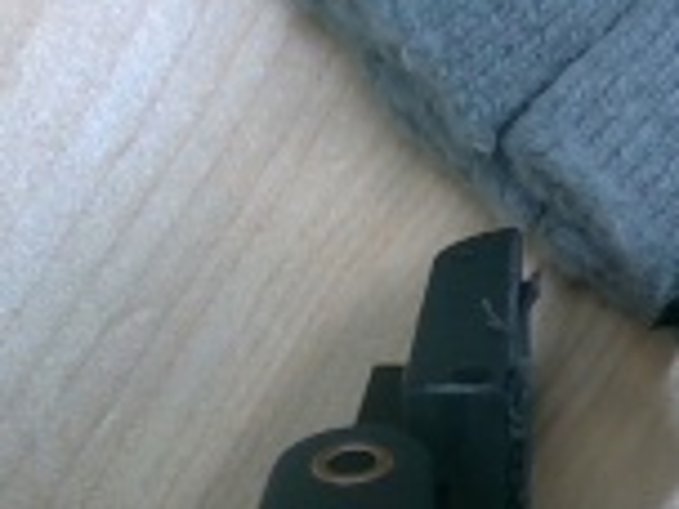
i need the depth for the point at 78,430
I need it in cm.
11.1

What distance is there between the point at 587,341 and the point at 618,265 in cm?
1.7

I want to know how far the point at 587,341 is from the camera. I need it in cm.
11.1

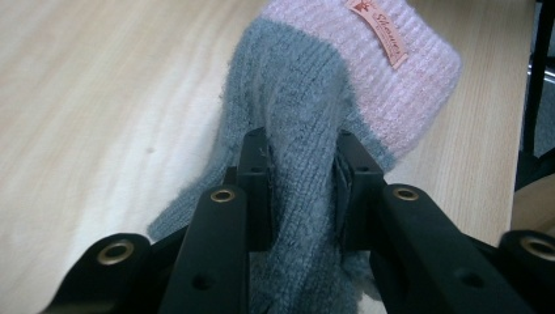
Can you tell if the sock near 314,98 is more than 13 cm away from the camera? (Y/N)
N

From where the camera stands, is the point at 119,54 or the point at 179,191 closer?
point at 179,191

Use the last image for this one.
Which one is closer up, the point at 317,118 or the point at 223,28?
point at 317,118

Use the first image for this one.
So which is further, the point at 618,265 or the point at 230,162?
point at 230,162

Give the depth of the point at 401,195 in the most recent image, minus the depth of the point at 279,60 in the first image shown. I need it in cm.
-4.4

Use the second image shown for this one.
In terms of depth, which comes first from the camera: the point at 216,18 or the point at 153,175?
point at 153,175

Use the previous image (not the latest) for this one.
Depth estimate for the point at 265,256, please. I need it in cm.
11.5

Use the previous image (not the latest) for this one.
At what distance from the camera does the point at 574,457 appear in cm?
10.8

